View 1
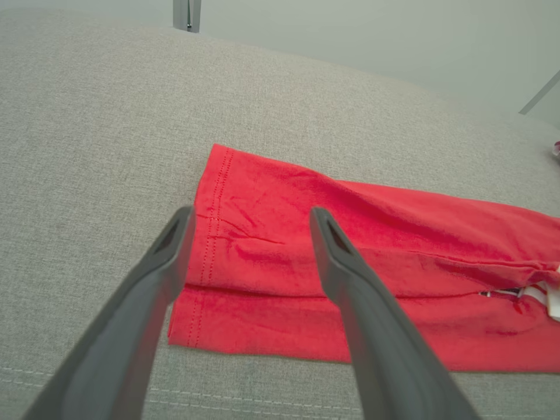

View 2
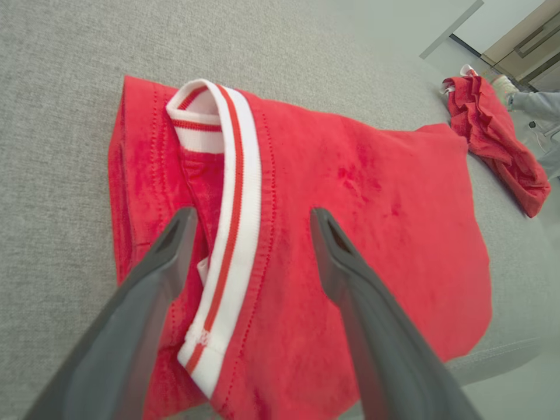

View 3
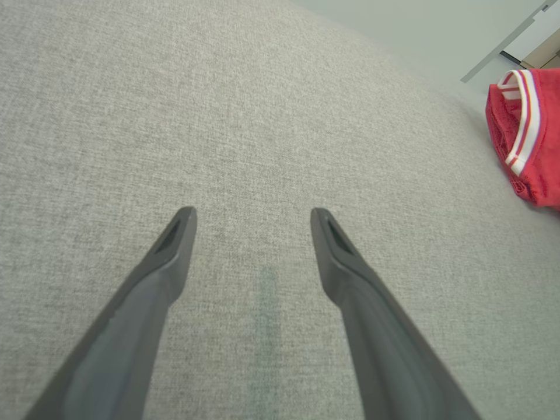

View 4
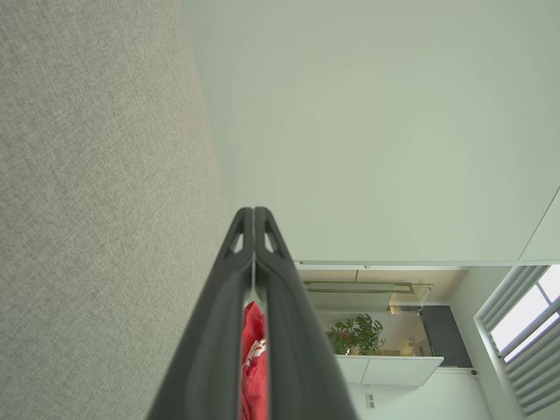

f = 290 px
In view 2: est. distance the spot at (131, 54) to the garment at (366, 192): 0.138 metres
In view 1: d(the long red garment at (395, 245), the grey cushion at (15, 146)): 0.303 metres
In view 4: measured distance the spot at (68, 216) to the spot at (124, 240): 0.047 metres
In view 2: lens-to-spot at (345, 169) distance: 0.133 metres
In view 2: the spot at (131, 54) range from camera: 0.137 metres
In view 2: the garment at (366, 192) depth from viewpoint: 0.136 metres
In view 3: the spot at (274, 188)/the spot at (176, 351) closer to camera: the spot at (176, 351)
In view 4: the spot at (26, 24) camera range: 0.105 metres
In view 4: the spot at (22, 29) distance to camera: 0.103 metres
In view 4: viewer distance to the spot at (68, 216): 0.134 metres
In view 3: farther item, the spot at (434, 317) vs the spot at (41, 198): the spot at (434, 317)
